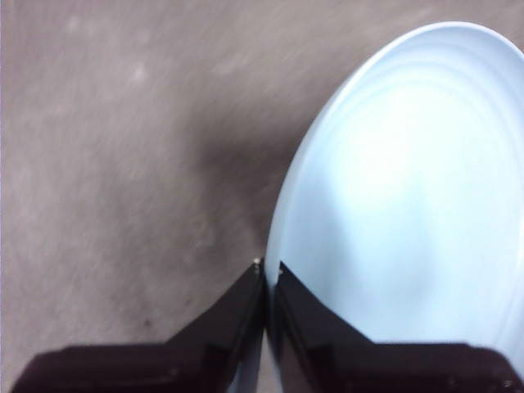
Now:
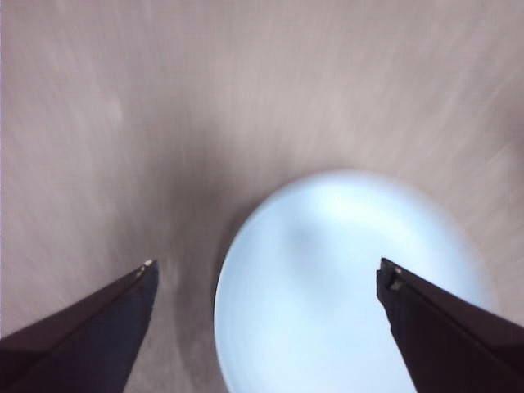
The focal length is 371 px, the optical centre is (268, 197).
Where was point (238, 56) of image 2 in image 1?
[264, 0]
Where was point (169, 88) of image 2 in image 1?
[192, 42]
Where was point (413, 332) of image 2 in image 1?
on the gripper
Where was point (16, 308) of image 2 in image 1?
[56, 272]
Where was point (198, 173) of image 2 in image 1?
[227, 130]
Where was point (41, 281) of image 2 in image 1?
[78, 245]
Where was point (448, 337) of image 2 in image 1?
on the gripper
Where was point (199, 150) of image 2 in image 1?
[227, 105]
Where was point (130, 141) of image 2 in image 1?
[156, 100]
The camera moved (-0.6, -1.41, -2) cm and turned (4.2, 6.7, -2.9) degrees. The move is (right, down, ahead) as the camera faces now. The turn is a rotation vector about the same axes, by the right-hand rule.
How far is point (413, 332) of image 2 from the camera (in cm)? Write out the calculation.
Match in image 1: it moves with the camera, so can't triangulate
Depth ≈ 10.8 cm
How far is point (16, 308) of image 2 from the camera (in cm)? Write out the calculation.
Match in image 1: (56, 272)
Lens distortion: small
With the camera's turn undone = (56, 272) rotated by (-4.2, -6.7, 2.9) degrees = (-15, 295)
Disparity in x = -15 - 16 = -31 px
Pixels from centre = -15 - 268 = -283 px
Depth = (focal length · move right - pixels from centre · move ahead) / disparity = (371 · (-0.6) - (-283) · (-2)) / (-31) = (-222.6 - 566) / (-31) = -788.6 / (-31) = 25.4 cm
